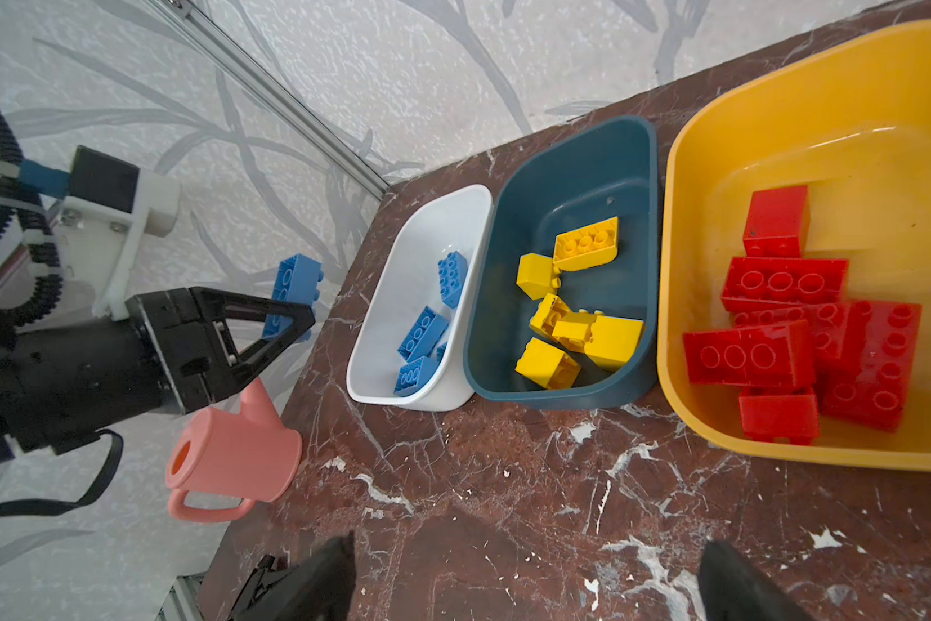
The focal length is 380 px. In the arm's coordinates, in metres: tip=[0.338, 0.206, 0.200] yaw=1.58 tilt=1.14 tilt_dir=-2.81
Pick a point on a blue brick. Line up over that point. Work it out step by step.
Blue brick: at (454, 266)
Spot straight below the gripper: (697, 580)
Gap right in the image ≈ -0.200 m
Gap up in the image ≈ 0.314 m
Image right, in the arm's axes = (cos(yaw), sin(yaw)) = (cos(1.58), sin(1.58)) = (-0.009, 1.000)
Image up, in the arm's axes = (-sin(yaw), cos(yaw)) = (-1.000, -0.009)
Move = gap right × image right + gap up × image up = -0.200 × (-0.009, 1.000) + 0.314 × (-1.000, -0.009) = (-0.312, -0.203) m
Goal = tip + move = (0.338, 0.206) + (-0.312, -0.203) = (0.026, 0.003) m
Length of the move = √((-0.312)² + (-0.203)²) = 0.372 m
Lined up before moving (within 0.02 m)? 0.372 ≥ 0.02, so no
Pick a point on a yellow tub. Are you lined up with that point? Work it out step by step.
Yellow tub: at (901, 120)
Spot straight below the gripper: (697, 580)
Gap right in the image ≈ 0.194 m
Gap up in the image ≈ 0.240 m
Image right, in the arm's axes = (cos(yaw), sin(yaw)) = (cos(1.58), sin(1.58)) = (-0.009, 1.000)
Image up, in the arm's axes = (-sin(yaw), cos(yaw)) = (-1.000, -0.009)
Move = gap right × image right + gap up × image up = 0.194 × (-0.009, 1.000) + 0.240 × (-1.000, -0.009) = (-0.242, 0.192) m
Goal = tip + move = (0.338, 0.206) + (-0.242, 0.192) = (0.096, 0.398) m
Length of the move = √((-0.242)² + 0.192²) = 0.309 m
Lined up (within 0.02 m)? 0.309 ≥ 0.02, so no
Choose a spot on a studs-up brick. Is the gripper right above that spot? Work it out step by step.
Studs-up brick: at (586, 247)
Spot straight below the gripper: (697, 580)
Gap right in the image ≈ -0.031 m
Gap up in the image ≈ 0.249 m
Image right, in the arm's axes = (cos(yaw), sin(yaw)) = (cos(1.58), sin(1.58)) = (-0.009, 1.000)
Image up, in the arm's axes = (-sin(yaw), cos(yaw)) = (-1.000, -0.009)
Move = gap right × image right + gap up × image up = -0.031 × (-0.009, 1.000) + 0.249 × (-1.000, -0.009) = (-0.249, -0.033) m
Goal = tip + move = (0.338, 0.206) + (-0.249, -0.033) = (0.089, 0.173) m
Length of the move = √((-0.249)² + (-0.033)²) = 0.251 m
Lined up (within 0.02 m)? 0.251 ≥ 0.02, so no
